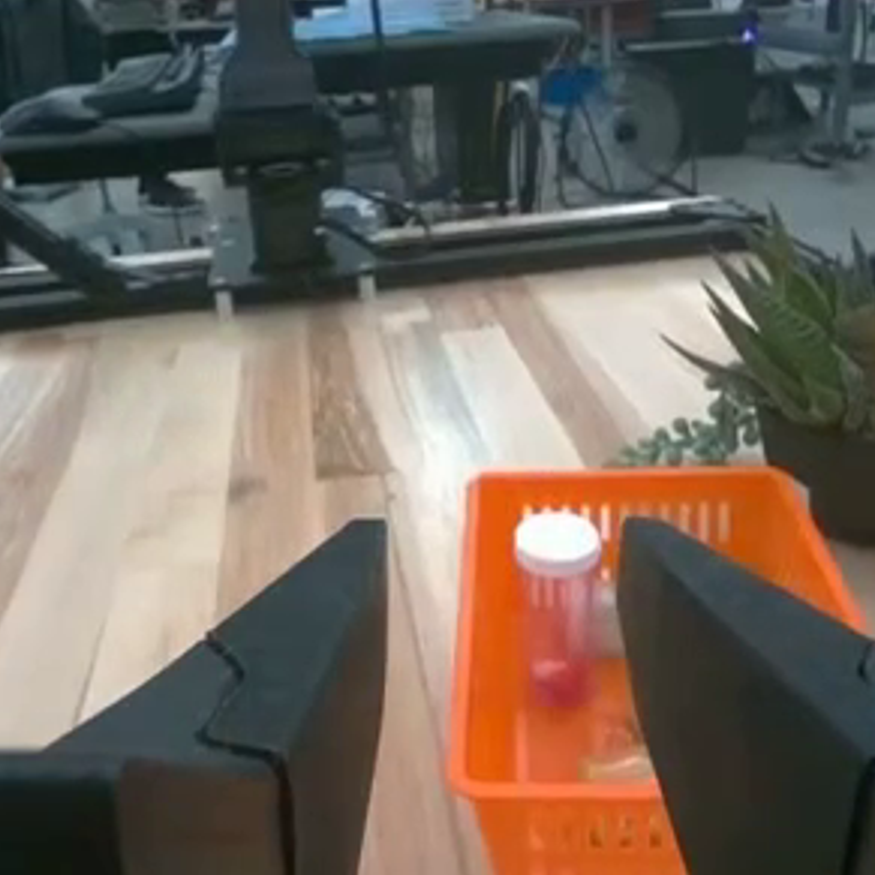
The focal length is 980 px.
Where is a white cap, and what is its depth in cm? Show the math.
Position in the image: (560, 542)
Opposite edges: (515, 545), (599, 545)
Size in the image = 599 - 515 = 84 px
Actual size ≈ 2.6 cm
Distance from the camera = focal length * actual size / size in the image = 980 * 2.6 / 84 = 30.3 cm
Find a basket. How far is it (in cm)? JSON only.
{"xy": [578, 837], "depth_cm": 23.6}
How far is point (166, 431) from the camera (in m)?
0.549
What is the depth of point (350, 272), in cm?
73.9
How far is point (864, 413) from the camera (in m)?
0.366
